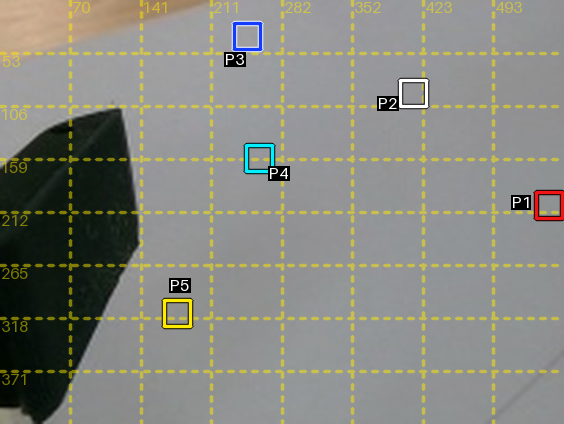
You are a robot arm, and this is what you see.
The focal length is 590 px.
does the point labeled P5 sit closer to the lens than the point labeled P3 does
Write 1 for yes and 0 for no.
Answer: 1
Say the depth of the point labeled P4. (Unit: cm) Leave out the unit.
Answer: 32.0
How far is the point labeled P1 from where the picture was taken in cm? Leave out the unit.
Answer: 32.3
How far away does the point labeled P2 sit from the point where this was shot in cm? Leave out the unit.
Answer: 36.7
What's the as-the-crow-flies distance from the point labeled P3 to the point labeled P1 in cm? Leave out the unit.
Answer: 21.3
